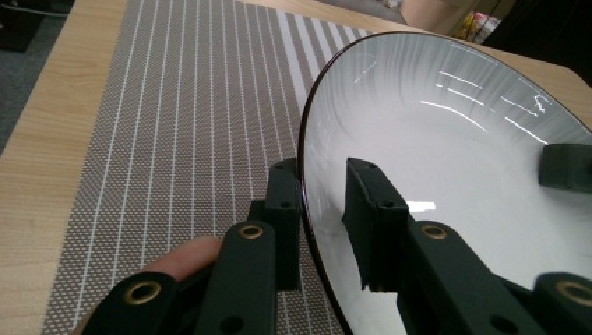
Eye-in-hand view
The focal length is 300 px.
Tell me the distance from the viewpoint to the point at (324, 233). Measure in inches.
3.8 in.

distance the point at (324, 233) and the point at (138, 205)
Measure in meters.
0.130 m.

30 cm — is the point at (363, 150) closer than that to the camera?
Yes.

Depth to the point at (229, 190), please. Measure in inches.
8.0 in.

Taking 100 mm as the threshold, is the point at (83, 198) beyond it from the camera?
Yes.

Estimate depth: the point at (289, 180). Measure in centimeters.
8.9 cm.

